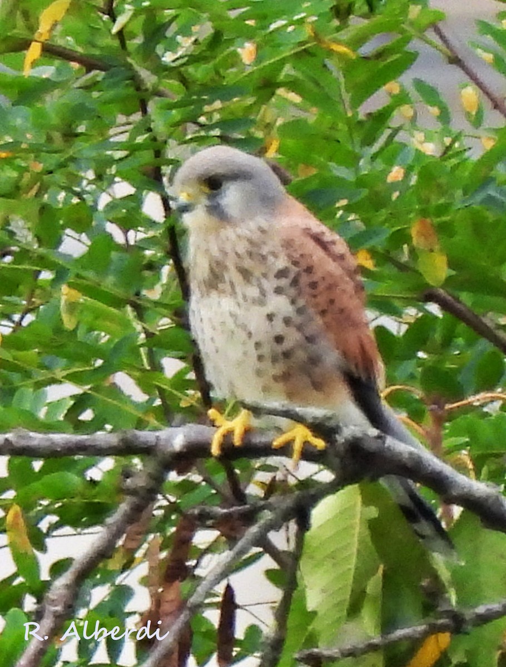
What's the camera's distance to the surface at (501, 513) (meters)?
Along the camera's viewing axis, the surface at (501, 513) is 0.880 m out.

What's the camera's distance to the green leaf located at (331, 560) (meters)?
Along the camera's viewing axis, the green leaf located at (331, 560) is 0.963 m out.

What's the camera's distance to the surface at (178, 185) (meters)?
Along the camera's viewing axis, the surface at (178, 185) is 1.044 m out.

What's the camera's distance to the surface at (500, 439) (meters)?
Along the camera's viewing axis, the surface at (500, 439) is 1.029 m out.

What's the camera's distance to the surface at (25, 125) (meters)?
Along the camera's viewing axis, the surface at (25, 125) is 1.006 m out.

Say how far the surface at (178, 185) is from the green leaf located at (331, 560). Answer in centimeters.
The green leaf located at (331, 560) lies at a distance from the surface at (178, 185) of about 29.0 cm.

